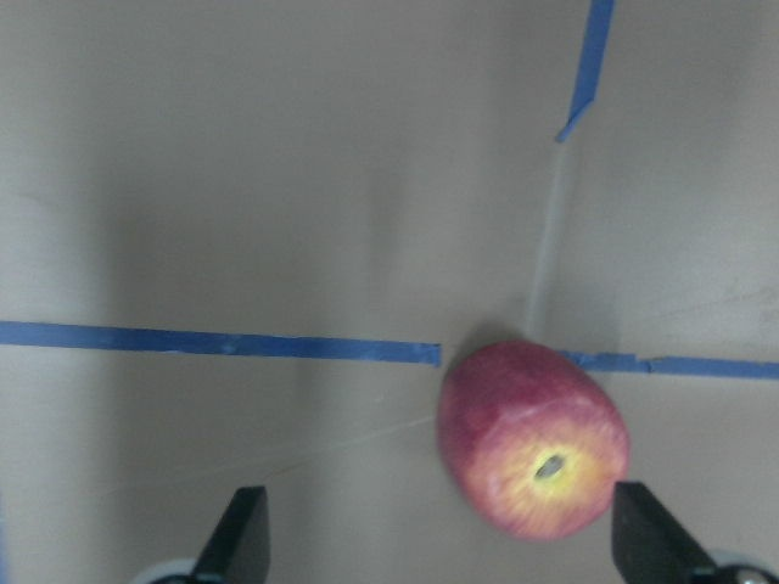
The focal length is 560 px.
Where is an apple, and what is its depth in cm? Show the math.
Pixel: (533, 441)
Endpoints: (463, 361), (596, 517)
Apparent size = sqrt((596 - 463)^2 + (517 - 361)^2) = 205 px
True size: about 7.8 cm
Distance from the camera = focal length * true size / apparent size = 560 * 7.8 / 205 = 21.3 cm
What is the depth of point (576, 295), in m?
0.259
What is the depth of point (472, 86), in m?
0.223
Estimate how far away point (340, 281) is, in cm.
23.9
